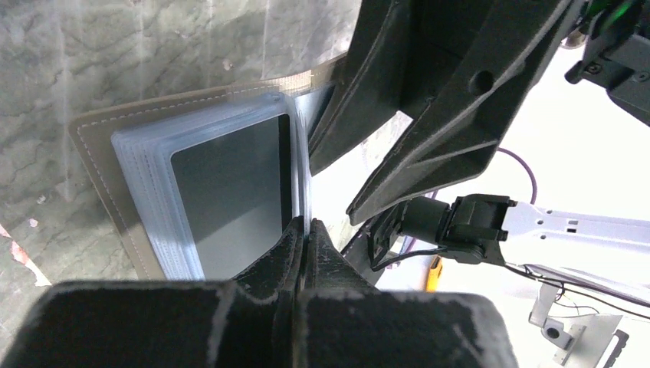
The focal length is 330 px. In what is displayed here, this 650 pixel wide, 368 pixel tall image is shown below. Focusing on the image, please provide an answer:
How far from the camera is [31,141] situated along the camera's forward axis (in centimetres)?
11.6

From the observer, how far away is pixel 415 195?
170mm

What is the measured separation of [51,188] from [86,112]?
32mm

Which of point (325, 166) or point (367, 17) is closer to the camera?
point (367, 17)

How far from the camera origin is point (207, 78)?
17.0 centimetres

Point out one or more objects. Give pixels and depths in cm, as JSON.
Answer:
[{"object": "dark grey rectangle", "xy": [230, 195], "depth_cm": 14.5}]

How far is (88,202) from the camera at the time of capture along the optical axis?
13.7 centimetres

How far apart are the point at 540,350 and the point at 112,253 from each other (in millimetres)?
1005

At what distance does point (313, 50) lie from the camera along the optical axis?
23.7 cm

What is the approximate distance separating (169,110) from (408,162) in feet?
0.346

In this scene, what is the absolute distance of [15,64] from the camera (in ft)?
0.356

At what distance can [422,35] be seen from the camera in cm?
16.5

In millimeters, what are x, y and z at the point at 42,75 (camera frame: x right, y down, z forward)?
(-99, -39, 114)

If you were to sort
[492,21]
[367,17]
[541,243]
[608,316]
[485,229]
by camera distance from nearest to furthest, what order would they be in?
[492,21] < [367,17] < [541,243] < [485,229] < [608,316]

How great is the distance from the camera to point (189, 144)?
0.119 m

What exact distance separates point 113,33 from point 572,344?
0.946m

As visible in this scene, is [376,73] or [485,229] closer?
[376,73]

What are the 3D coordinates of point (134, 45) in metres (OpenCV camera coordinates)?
(-0.079, -0.059, 0.137)
